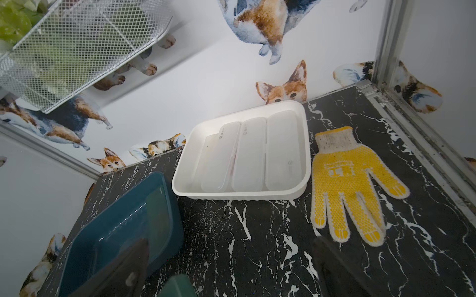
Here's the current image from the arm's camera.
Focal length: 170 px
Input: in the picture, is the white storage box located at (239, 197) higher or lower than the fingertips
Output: The white storage box located at (239, 197) is higher in the picture.
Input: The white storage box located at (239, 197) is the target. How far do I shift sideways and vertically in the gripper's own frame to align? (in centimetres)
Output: It's 2 cm right and 16 cm down in the gripper's frame.
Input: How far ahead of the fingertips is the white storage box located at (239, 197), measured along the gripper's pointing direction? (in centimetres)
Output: 22 cm in the pointing direction.
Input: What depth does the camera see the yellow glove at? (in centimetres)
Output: 33 cm or so.
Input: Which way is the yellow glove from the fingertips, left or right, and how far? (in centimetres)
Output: Approximately 23 cm right.
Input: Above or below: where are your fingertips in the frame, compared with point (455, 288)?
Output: In the frame, the fingertips are above point (455, 288).
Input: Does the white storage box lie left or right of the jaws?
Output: Going by the photo, right.
